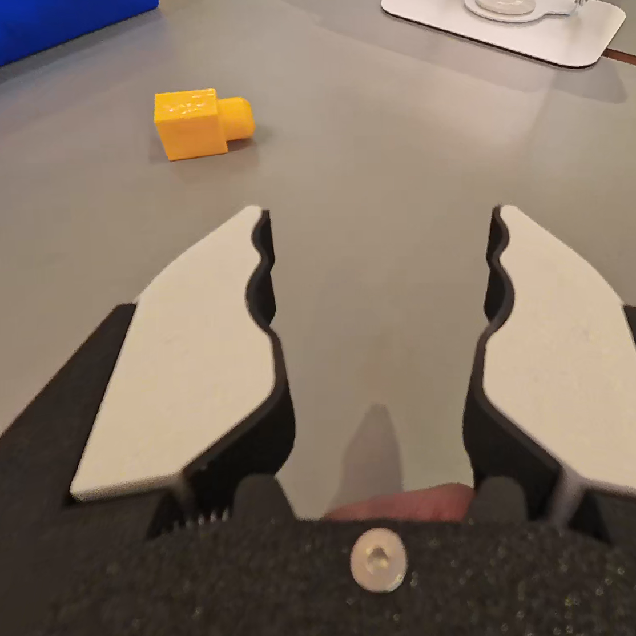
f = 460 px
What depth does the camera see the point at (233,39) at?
Maybe 39.9 centimetres.
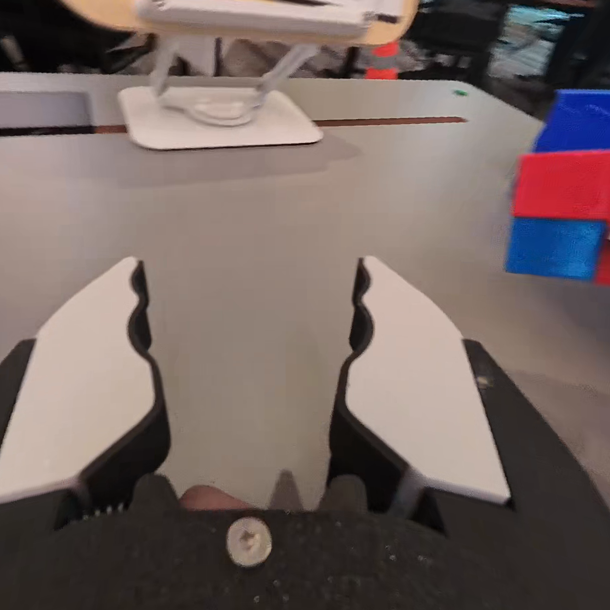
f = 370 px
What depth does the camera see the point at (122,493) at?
Maybe 6.6 centimetres.
